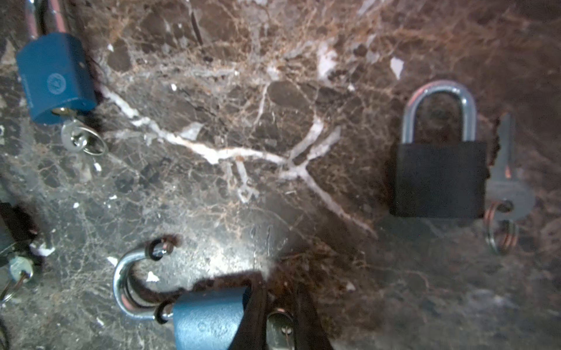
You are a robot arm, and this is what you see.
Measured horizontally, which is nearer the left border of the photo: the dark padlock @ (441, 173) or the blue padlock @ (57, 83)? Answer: the blue padlock
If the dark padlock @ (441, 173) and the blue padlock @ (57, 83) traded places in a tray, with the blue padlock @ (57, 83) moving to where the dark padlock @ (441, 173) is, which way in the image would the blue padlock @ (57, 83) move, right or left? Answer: right
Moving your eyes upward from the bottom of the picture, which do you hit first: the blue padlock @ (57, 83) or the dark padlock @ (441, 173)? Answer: the dark padlock
